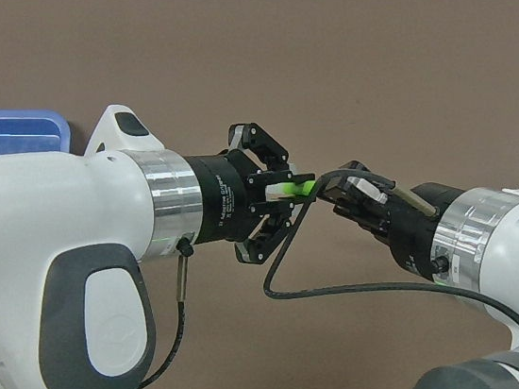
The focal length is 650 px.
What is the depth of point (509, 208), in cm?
43.2
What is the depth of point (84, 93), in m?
0.897
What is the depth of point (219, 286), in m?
0.864
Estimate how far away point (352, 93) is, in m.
0.910
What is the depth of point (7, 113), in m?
0.867
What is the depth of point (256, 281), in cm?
86.3
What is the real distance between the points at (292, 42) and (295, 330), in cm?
40.6
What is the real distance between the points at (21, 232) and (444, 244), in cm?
27.2
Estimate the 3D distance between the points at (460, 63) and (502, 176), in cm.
17.2
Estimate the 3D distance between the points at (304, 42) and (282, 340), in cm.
42.0
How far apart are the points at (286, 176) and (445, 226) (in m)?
0.224
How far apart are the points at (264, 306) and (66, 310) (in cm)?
46.2
